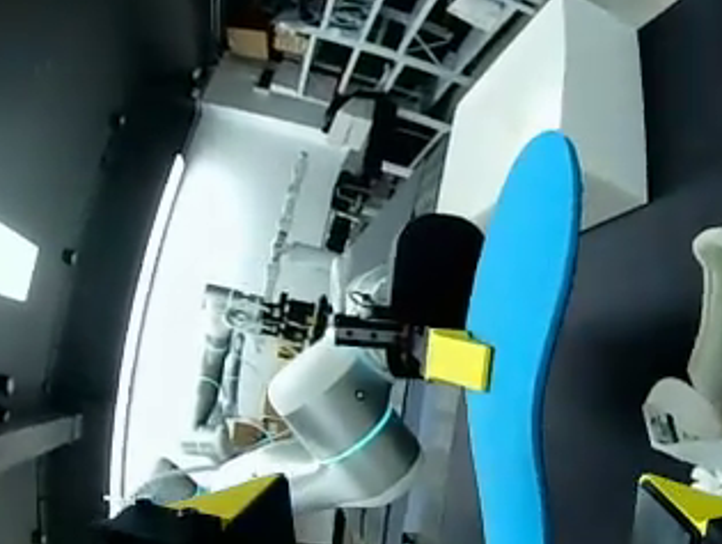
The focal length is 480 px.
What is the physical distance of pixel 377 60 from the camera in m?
4.551

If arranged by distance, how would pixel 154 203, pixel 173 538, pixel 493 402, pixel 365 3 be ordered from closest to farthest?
pixel 173 538 < pixel 493 402 < pixel 365 3 < pixel 154 203

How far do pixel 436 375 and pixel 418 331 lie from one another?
2.51 inches

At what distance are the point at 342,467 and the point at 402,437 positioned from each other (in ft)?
0.227

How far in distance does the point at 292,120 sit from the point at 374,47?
144.7 cm

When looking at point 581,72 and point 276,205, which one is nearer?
point 581,72

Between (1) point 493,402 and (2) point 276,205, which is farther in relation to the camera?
(2) point 276,205

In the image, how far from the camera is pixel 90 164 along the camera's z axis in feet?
13.872

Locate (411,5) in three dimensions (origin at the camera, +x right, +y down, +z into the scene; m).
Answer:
(0.348, -2.466, 3.974)

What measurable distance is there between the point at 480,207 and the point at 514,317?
0.473 m

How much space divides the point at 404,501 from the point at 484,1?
3.289 meters

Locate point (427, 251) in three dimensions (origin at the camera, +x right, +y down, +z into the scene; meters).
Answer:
(0.045, -0.014, 0.323)

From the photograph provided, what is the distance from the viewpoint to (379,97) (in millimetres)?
3747

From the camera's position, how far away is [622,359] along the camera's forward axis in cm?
48.7

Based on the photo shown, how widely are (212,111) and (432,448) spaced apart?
4.993 meters

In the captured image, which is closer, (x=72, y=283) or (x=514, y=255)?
(x=514, y=255)

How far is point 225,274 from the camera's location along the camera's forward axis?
15.749 feet

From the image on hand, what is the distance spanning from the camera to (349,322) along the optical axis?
0.998 ft

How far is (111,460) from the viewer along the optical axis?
13.622 feet

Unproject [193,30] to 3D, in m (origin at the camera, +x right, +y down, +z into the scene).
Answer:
(-1.741, -2.329, 4.120)

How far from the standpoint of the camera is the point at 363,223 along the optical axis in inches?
155.77

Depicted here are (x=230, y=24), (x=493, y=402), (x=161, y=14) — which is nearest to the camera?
(x=493, y=402)

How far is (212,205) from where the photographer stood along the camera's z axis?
489.8cm
